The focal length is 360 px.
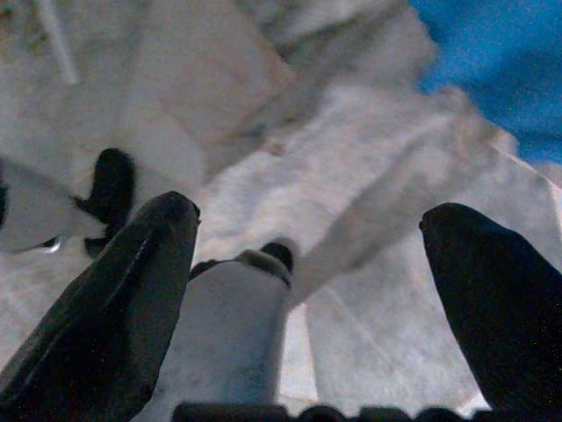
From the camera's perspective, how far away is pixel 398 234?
1.975 feet

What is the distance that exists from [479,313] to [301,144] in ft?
1.805

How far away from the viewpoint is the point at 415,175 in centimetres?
60.2

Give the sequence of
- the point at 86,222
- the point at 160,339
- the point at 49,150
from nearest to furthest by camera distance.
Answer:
1. the point at 160,339
2. the point at 86,222
3. the point at 49,150

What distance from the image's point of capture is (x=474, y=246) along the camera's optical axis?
0.079 meters

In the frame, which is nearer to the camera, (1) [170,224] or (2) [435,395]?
(1) [170,224]

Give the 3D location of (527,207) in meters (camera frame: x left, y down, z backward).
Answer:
(-0.413, -0.002, -0.596)

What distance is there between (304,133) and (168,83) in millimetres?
252

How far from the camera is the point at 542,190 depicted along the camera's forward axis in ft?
1.953

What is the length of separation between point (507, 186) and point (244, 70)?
487 millimetres

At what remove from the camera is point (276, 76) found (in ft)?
2.002

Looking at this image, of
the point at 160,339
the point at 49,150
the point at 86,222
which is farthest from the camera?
the point at 49,150

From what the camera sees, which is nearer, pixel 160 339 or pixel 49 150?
pixel 160 339

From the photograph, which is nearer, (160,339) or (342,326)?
(160,339)

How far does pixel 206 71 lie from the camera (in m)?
0.614

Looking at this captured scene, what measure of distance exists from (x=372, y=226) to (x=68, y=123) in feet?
1.829

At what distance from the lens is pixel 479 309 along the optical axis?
7.4 centimetres

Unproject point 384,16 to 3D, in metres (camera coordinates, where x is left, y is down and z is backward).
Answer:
(-0.176, -0.328, -0.606)

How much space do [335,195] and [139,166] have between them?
344 millimetres

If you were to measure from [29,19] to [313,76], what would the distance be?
0.507m

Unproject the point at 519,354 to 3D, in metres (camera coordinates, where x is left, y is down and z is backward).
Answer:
(-0.043, 0.026, -0.063)

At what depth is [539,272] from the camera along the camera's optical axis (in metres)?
0.067

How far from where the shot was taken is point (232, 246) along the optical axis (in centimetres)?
61.0
